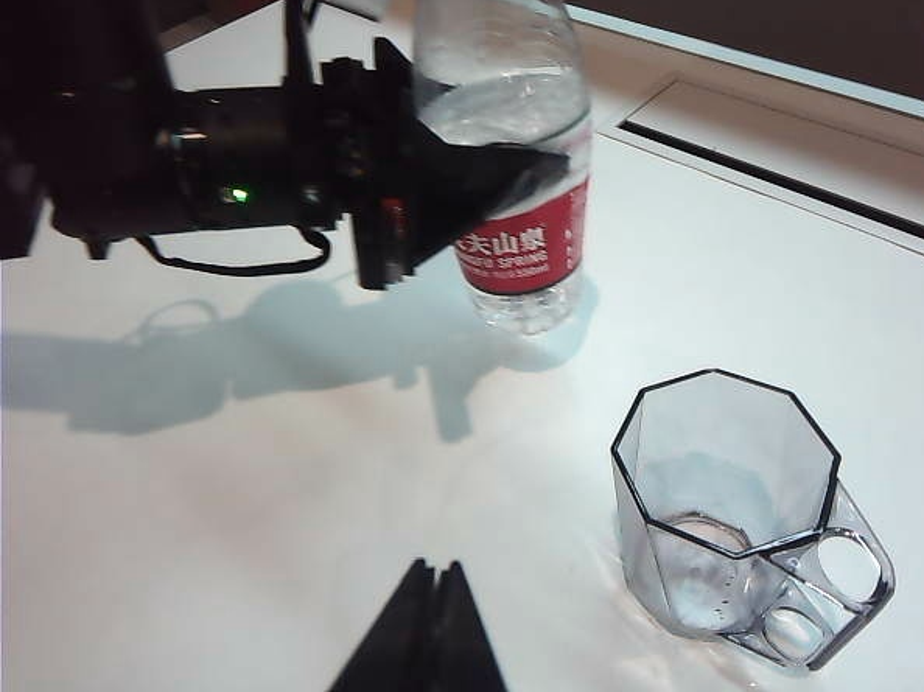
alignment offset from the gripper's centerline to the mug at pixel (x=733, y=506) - 11.5 centimeters right / 17.7 centimeters down.
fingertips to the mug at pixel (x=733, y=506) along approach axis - 18.6 centimeters.
